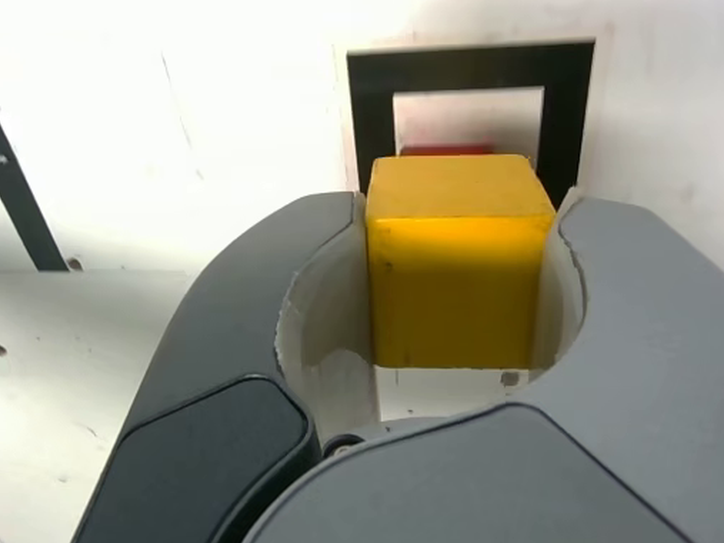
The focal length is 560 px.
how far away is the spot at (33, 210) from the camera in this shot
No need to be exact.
290 millimeters.
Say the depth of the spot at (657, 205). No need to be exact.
246 millimeters.
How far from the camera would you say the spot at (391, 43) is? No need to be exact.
220 millimeters.
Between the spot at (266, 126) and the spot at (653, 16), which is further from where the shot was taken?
The spot at (266, 126).
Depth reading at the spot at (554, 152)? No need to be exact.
238 millimeters.
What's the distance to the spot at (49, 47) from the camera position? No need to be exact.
238 millimeters.
